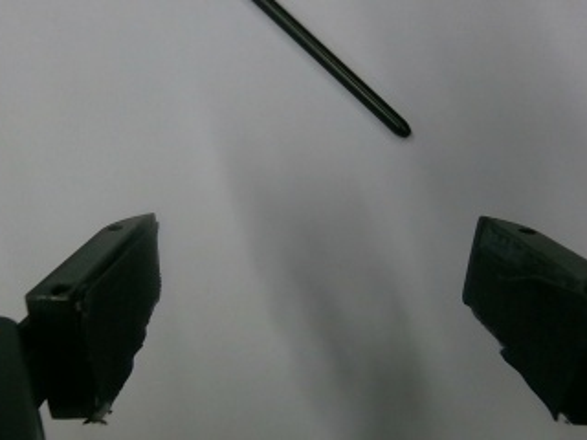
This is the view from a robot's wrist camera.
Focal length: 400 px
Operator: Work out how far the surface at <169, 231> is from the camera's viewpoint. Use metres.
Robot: 0.153 m.
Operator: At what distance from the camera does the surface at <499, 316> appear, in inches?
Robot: 3.3 in.
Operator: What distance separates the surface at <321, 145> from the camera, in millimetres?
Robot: 150 mm.
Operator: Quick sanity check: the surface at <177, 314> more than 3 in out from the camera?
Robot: Yes.
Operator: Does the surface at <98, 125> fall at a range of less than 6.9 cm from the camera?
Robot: No.
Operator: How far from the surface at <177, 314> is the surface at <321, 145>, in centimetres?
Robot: 8.6 cm.
